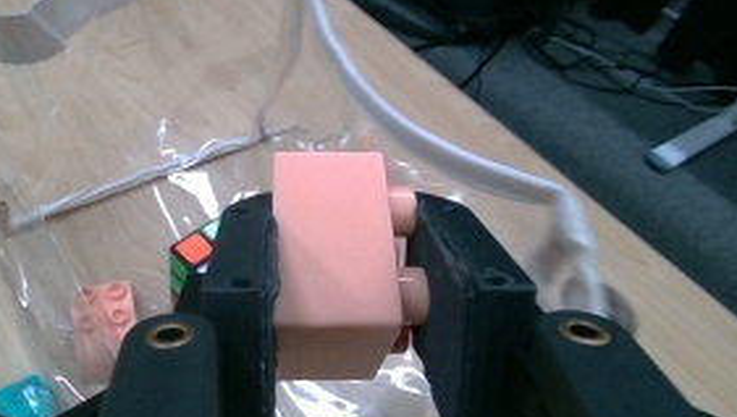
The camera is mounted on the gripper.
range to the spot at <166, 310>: 12.5 in.
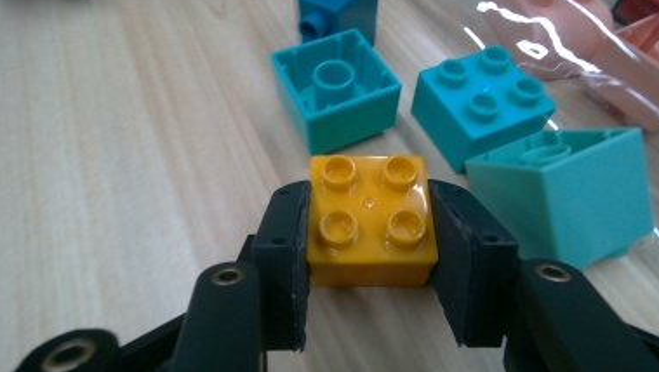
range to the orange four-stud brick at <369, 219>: 3.4 in.
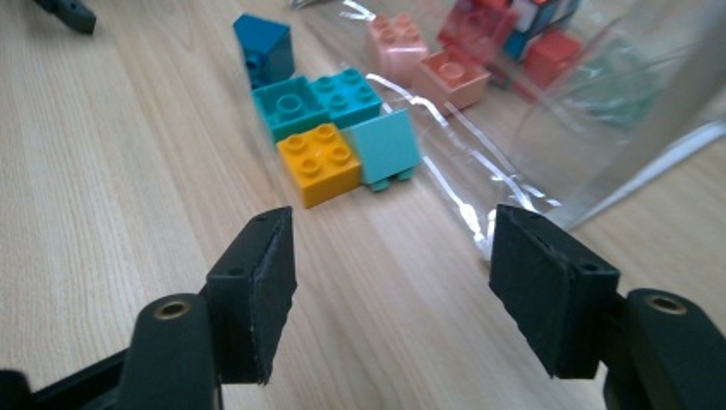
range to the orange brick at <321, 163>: 7.1 in.
